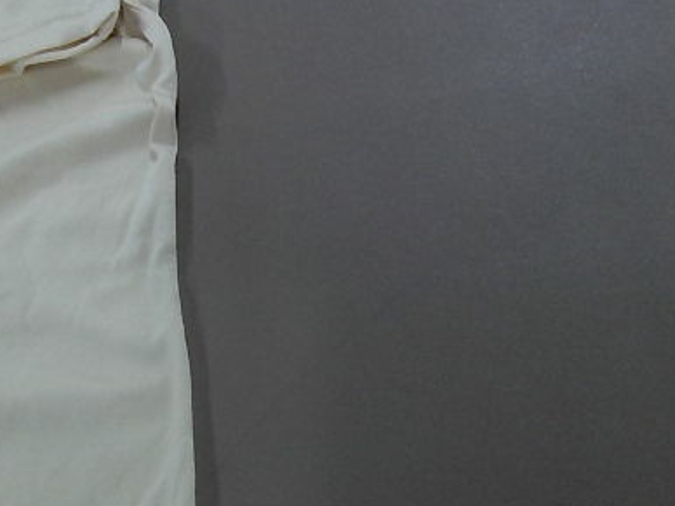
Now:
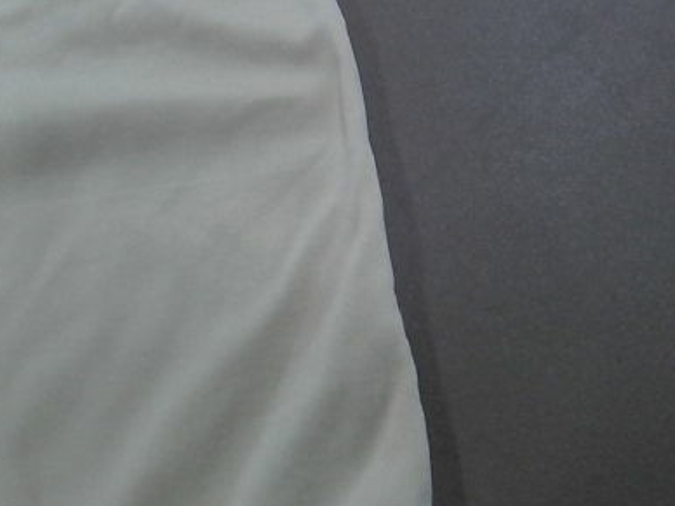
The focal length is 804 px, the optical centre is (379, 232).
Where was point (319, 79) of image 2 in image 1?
[162, 377]
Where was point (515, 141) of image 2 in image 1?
[289, 434]
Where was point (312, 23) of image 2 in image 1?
[160, 330]
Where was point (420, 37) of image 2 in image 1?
[235, 341]
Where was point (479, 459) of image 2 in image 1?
out of view
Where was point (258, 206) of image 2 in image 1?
[114, 479]
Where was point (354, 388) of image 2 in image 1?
out of view
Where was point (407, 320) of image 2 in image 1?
out of view
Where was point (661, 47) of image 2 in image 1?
[399, 362]
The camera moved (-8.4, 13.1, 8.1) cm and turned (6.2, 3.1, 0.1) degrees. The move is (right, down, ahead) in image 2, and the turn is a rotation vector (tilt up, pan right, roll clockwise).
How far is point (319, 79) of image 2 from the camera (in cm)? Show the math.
In image 1: (162, 377)
Lens distortion: small
Corrected for the turn = (162, 377) rotated by (-6.2, -3.1, -0.1) degrees = (108, 473)
Shift in y = 473 − 79 = 394 px
Pixels from centre = 473 − 232 = 241 px
Depth = (focal length × move down − pixels from centre × move ahead) / shift = (804 × 13.1 − 241 × 8.1) / 394 = (10532.4 − 1952.1) / 394 = 8580.3 / 394 = 21.8 cm
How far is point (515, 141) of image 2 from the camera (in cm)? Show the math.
In image 1: (289, 434)
Lens distortion: small
Corrected for the turn = (289, 434) rotated by (-6.2, -3.1, -0.1) degrees = (241, 532)
Shift in y = 532 − 141 = 391 px
Pixels from centre = 532 − 232 = 300 px
Depth = (focal length × move down − pixels from centre × move ahead) / shift = (804 × 13.1 − 300 × 8.1) / 391 = (10532.4 − 2430) / 391 = 8102.4 / 391 = 20.7 cm
